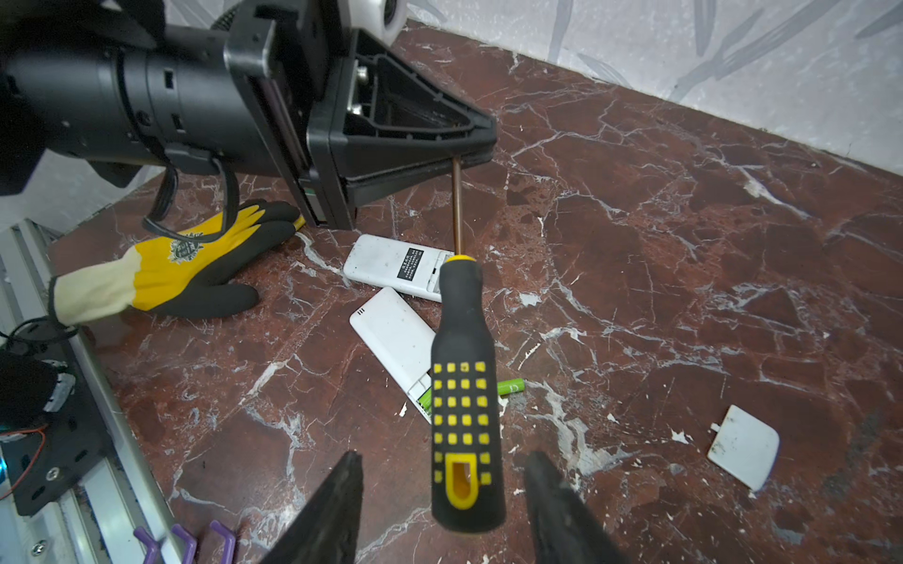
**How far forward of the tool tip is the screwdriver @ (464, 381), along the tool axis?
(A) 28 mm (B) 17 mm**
(B) 17 mm

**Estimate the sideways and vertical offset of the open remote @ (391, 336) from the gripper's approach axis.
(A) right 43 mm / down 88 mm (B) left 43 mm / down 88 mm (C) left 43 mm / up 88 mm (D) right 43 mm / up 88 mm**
(B) left 43 mm / down 88 mm

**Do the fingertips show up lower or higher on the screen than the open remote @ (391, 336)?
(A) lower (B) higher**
(A) lower

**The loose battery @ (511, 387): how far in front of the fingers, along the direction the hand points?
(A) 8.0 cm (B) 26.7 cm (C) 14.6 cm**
(C) 14.6 cm

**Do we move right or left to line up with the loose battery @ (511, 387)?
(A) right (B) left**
(A) right

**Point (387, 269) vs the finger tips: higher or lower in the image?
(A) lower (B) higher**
(B) higher

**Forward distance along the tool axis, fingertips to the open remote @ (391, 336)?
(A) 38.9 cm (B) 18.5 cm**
(B) 18.5 cm

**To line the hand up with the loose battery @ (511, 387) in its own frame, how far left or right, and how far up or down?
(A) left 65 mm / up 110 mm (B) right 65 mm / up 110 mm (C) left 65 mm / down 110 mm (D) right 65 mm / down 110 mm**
(D) right 65 mm / down 110 mm

